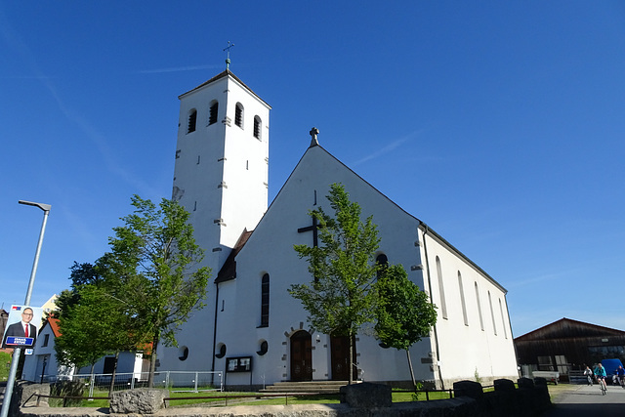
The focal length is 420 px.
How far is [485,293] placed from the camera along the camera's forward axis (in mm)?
33062

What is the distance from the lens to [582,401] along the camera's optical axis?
18312 mm

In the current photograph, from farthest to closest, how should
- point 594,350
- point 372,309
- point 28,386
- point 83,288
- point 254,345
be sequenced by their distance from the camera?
point 594,350 → point 254,345 → point 83,288 → point 372,309 → point 28,386

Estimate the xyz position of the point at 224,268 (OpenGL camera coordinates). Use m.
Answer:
(-5.91, -3.98, -28.08)

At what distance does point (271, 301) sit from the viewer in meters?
23.6

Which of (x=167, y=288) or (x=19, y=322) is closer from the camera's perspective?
(x=19, y=322)

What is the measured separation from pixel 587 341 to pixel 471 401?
1738 inches

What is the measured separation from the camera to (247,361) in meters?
23.3

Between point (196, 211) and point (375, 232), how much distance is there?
671 inches

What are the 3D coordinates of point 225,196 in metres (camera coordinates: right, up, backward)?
(-6.24, 0.84, -29.95)

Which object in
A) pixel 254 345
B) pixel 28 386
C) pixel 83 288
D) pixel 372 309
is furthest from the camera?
pixel 254 345

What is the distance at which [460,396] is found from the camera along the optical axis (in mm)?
10219

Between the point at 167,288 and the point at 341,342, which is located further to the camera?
the point at 341,342

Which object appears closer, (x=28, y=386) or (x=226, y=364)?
(x=28, y=386)

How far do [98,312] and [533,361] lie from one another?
46.9 m

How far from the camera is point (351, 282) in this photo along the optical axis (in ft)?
53.3

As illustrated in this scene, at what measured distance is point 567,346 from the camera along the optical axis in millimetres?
45562

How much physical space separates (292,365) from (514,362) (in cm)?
2330

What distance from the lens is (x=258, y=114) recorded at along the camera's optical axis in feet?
118

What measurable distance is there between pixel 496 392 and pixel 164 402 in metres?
8.87

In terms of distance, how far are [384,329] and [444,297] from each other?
696 cm

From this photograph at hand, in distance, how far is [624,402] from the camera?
1705 cm

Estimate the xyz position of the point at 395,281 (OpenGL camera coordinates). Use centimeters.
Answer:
(346, -307, -1759)
